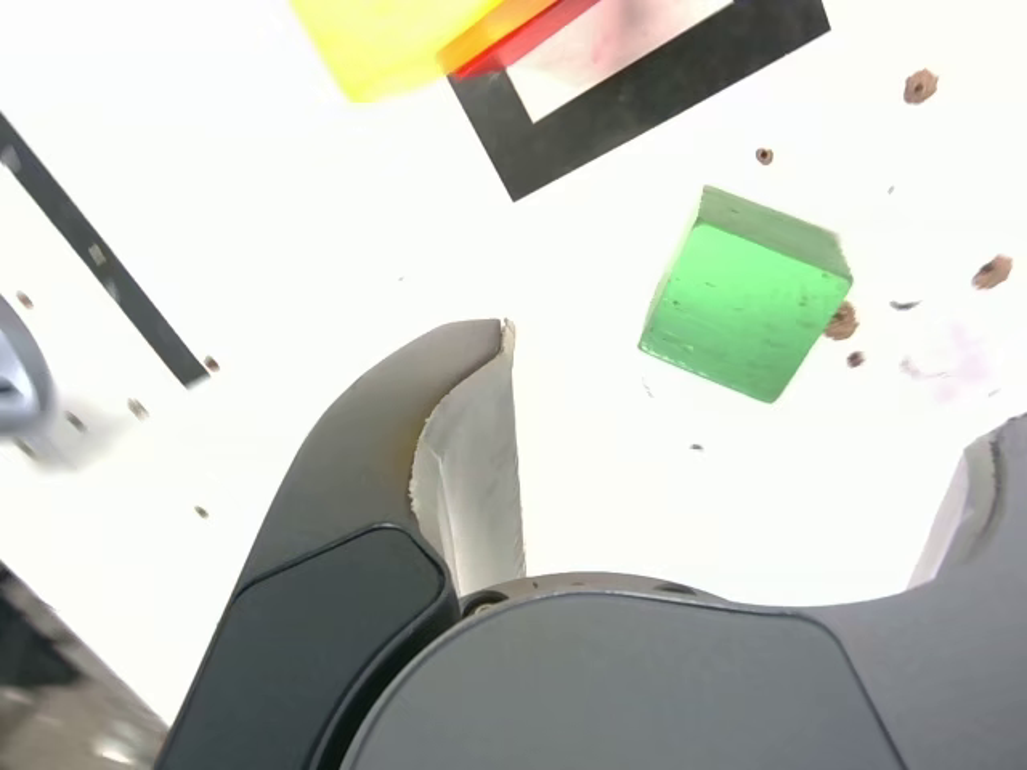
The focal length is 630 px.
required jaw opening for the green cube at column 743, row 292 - 1.6 inches
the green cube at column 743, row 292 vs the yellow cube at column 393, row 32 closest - the yellow cube
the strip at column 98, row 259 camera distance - 10.7 inches
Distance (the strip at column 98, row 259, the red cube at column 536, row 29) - 8.8 inches
